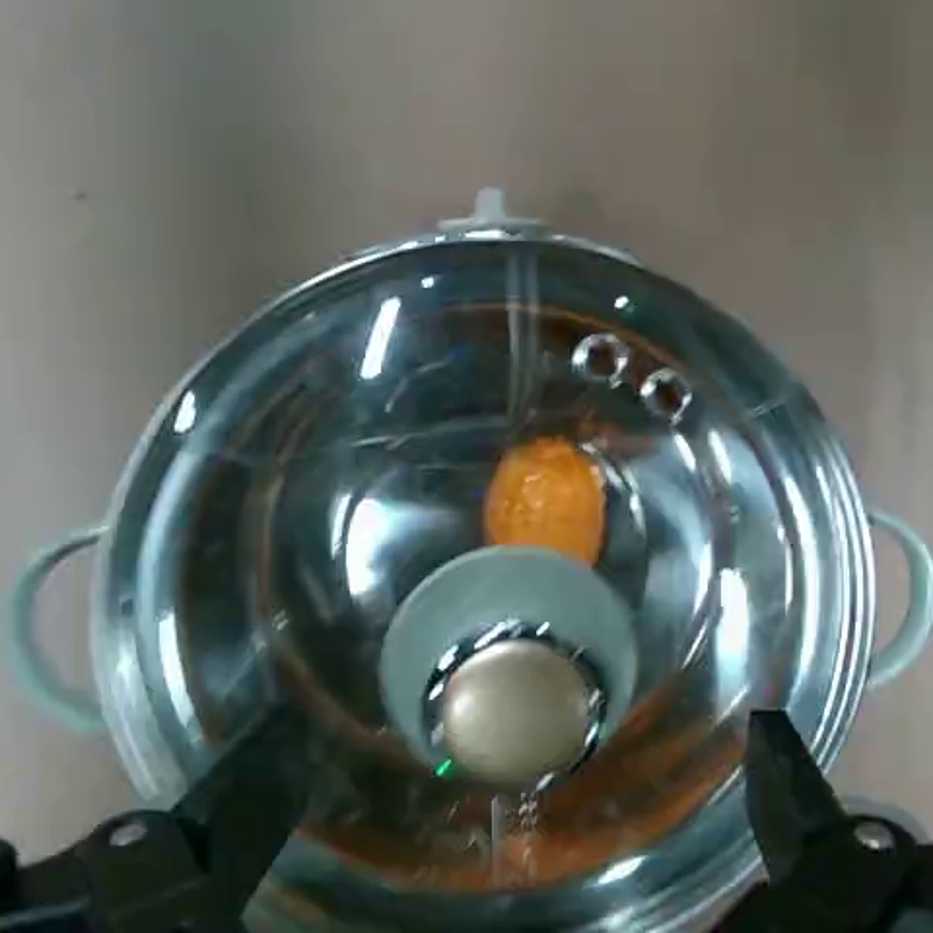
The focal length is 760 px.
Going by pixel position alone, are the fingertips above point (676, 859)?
Yes.
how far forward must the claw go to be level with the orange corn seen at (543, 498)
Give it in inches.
About 5.1 inches.
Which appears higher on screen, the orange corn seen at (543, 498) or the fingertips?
The orange corn seen at (543, 498).
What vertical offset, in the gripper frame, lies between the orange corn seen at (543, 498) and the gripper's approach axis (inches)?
Up: 1.0 inches.
